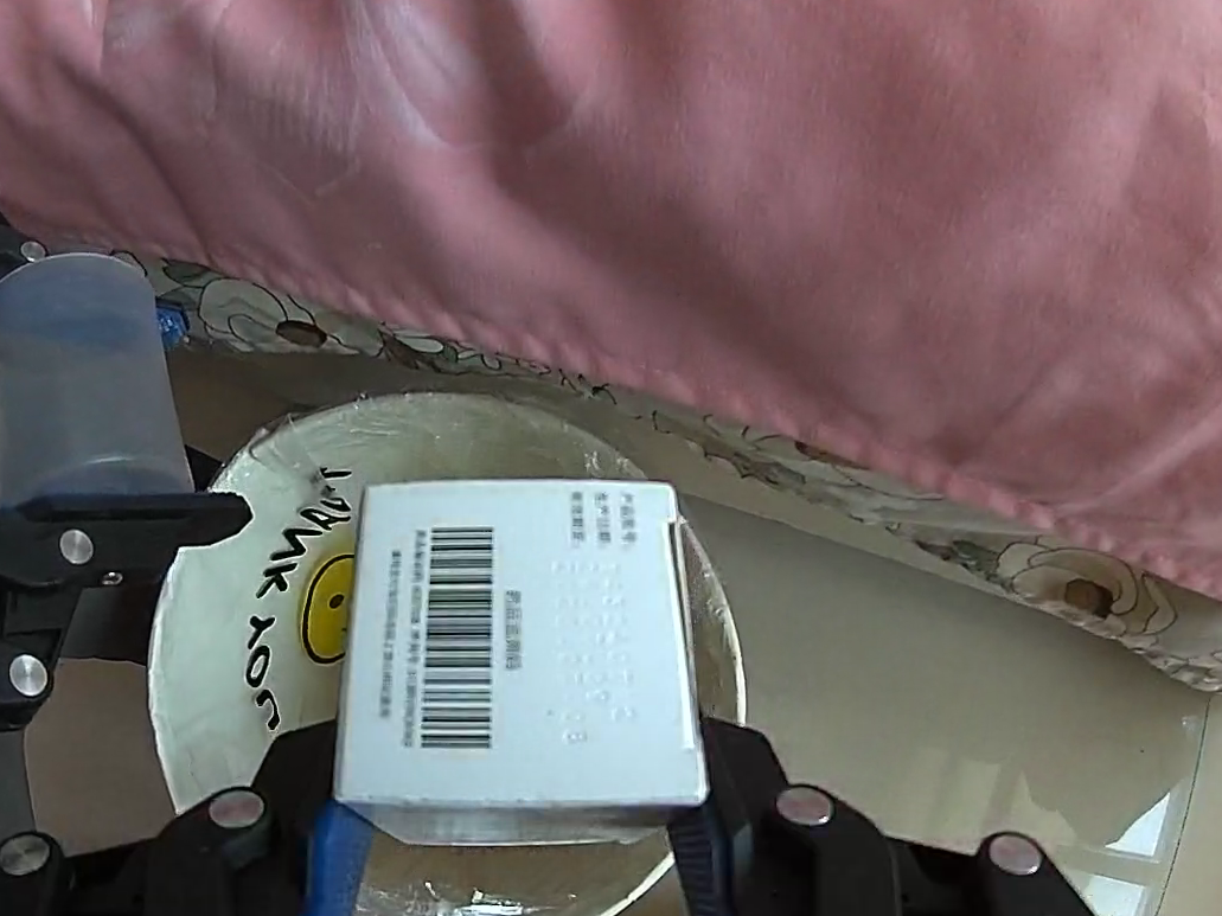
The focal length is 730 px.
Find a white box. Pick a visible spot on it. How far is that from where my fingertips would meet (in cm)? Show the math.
Where the fingertips would meet: at (523, 696), depth: about 12.9 cm
White box: at (526, 645), depth: about 8.5 cm
Forward = object depth - fingertip depth = 8.5 - 12.9 = -4.4 cm
Right of the fingertips: about 0.0 cm
Down from the fingertips: about -1.9 cm
Distance = sqrt(forward^2 + right^2 + down^2) = sqrt((-4.4)^2 + 0.0^2 + (-1.9)^2) = 4.8 cm
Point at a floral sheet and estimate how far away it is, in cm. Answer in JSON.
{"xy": [1060, 585], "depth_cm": 24.1}
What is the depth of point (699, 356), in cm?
17.2
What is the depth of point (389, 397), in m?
0.308
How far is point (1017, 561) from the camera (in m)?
0.245
